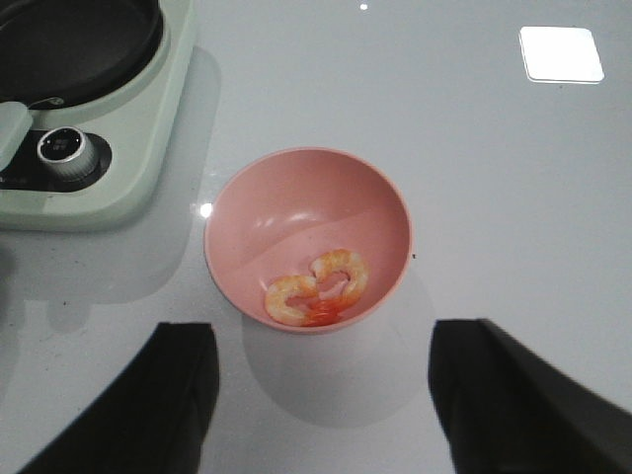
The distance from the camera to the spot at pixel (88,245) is 377 mm.
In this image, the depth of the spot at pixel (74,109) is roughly 363 mm.
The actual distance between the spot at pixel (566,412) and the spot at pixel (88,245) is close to 368 mm.
